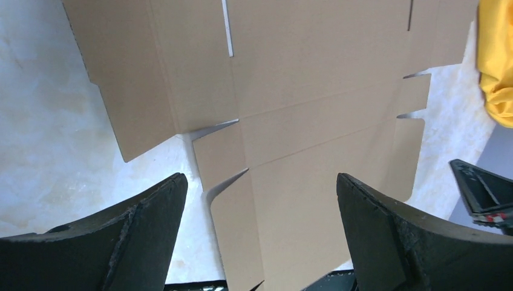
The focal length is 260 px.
**Relative to my fingertips, how far to the side is the plain brown corrugated cardboard box at (312, 87)? No need to be exact.**
My estimate is 6cm right.

**How far must you still advance to be level with the plain brown corrugated cardboard box at (312, 87)? No need to be exact.**
16cm more.

